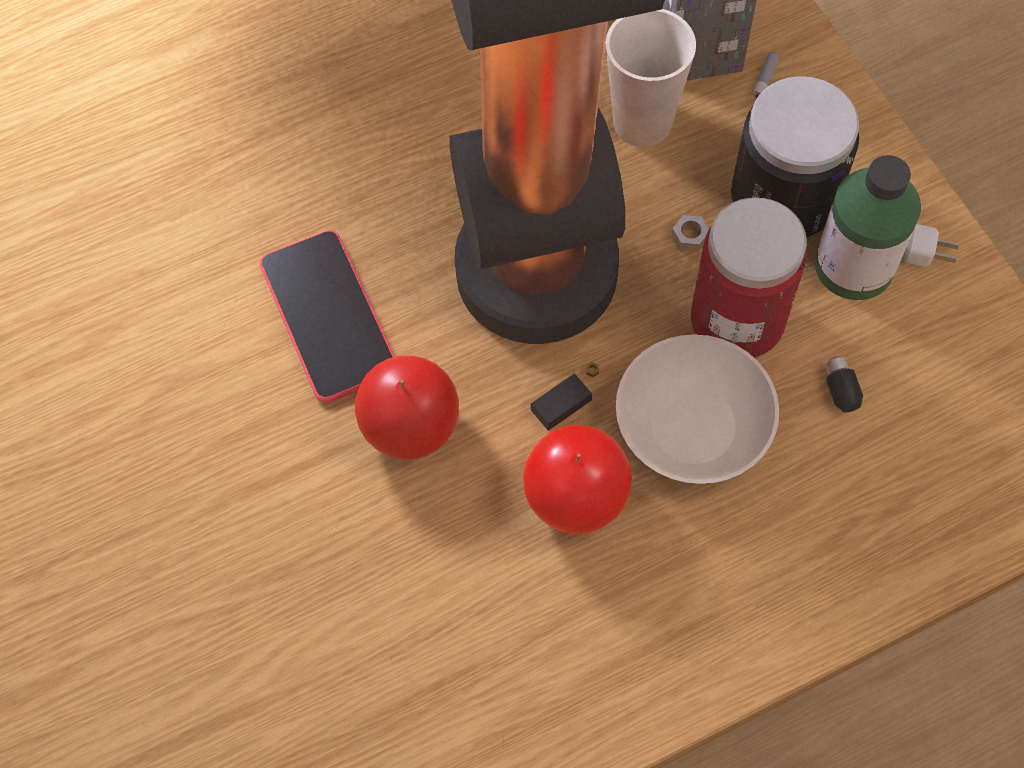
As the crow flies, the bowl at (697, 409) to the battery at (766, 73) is 315 millimetres.
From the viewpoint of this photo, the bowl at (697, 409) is 1154 millimetres away.
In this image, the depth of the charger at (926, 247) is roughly 1187 millimetres.
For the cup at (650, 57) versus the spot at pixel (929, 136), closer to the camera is the cup at (650, 57).
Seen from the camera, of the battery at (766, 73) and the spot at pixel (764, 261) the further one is the battery at (766, 73).
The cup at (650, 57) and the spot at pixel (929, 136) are 1158 millimetres apart.
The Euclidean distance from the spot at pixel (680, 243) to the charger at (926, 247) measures 192 millimetres.
